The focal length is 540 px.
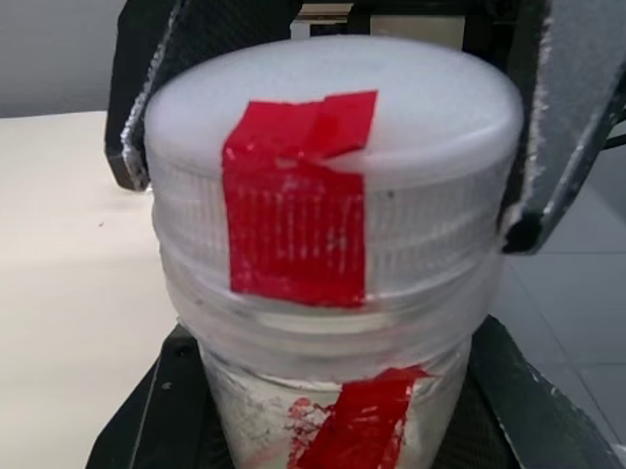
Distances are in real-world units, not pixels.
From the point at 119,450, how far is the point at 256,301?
2.5 cm

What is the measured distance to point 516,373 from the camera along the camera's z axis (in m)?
0.067

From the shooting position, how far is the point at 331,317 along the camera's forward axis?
5.2 cm

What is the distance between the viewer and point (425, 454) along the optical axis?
66 millimetres

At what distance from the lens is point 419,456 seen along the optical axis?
0.214 ft

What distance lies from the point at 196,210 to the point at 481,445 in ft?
0.140

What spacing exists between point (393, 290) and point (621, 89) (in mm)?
34

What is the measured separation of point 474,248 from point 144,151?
0.120 ft

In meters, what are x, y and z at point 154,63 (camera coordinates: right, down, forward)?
(-0.018, -0.019, 0.059)

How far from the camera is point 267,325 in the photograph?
53mm

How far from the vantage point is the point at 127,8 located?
0.063m

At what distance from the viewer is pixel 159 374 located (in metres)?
0.068

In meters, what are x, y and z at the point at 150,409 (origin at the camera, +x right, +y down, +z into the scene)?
(-0.020, 0.021, 0.063)

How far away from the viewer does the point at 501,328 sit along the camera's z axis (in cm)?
7.5

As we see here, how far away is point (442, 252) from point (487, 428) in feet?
0.077

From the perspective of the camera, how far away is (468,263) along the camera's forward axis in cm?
5.4

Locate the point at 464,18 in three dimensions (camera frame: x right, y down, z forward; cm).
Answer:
(2.6, -3.8, 9.8)
